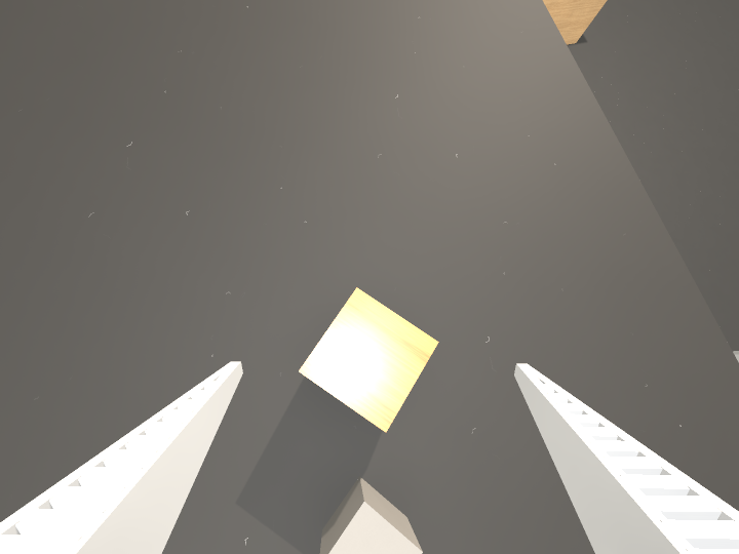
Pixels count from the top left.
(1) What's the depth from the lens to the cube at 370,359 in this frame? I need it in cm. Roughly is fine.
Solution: About 19 cm from the camera.
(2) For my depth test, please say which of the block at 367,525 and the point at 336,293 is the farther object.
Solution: It's the point at 336,293.
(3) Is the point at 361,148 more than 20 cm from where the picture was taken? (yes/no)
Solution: Yes
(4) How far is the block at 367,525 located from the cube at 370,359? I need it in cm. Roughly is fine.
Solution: Looks like 9 cm.
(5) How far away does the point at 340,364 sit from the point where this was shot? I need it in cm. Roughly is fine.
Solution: Estimated at 19 cm.
